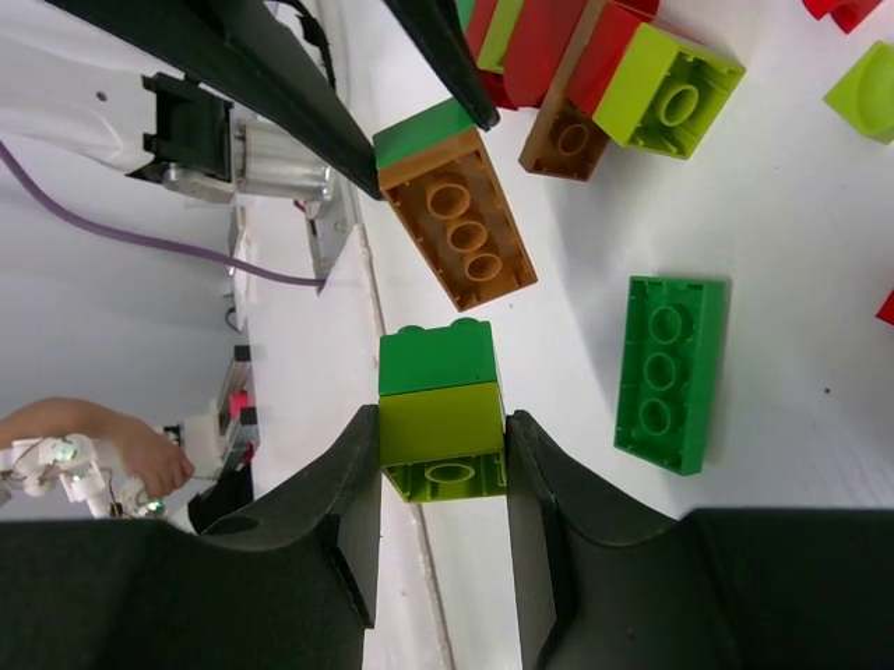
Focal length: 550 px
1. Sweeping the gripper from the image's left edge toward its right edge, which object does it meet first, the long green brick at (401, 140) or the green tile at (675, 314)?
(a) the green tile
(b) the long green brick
(b)
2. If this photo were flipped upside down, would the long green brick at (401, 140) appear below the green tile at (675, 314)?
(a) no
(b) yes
(b)
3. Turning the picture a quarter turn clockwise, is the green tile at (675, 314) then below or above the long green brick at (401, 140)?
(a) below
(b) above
(a)
